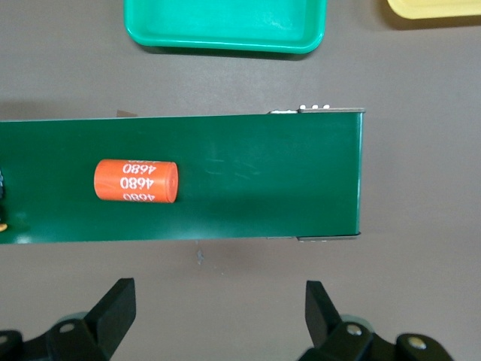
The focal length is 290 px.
> What displacement of the green tray at (267, 174), in camera-frame left/right, up/down and forward/back, would make it coincide with the orange cylinder at (129, 180)? Use centimeters.
15.2 centimetres to the left, 0.7 centimetres down and 3.4 centimetres back
> Is the orange cylinder too wide relative to a 2 centimetres gripper opening?
yep
